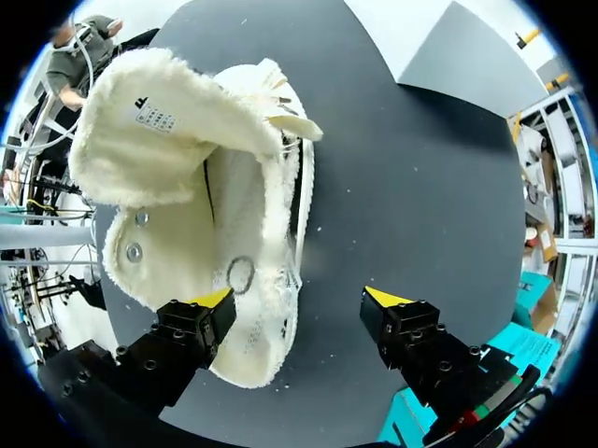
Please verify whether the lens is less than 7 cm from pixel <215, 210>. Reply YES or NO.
NO
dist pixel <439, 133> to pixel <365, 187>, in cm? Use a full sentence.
The distance of pixel <439, 133> from pixel <365, 187> is about 12.6 cm.
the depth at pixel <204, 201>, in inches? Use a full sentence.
Pixel <204, 201> has a depth from the camera of 5.7 in.
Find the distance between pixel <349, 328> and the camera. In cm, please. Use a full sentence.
Measured from the camera, pixel <349, 328> is 16.1 cm away.
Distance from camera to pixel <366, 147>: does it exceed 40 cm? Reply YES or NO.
NO
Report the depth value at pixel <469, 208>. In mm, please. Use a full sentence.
Along the camera's viewing axis, pixel <469, 208> is 166 mm out.
